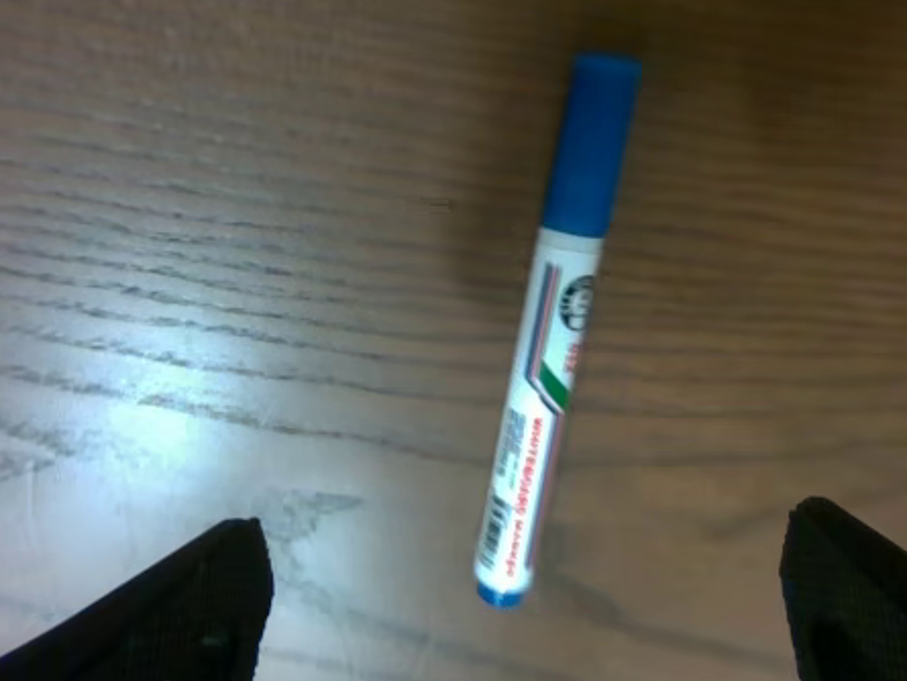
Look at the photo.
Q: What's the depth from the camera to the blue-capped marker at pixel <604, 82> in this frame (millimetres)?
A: The depth is 140 millimetres.
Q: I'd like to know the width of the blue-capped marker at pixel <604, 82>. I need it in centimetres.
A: That'd be about 1.4 centimetres.
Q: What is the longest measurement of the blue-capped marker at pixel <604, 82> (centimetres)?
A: 13.6 centimetres, roughly.
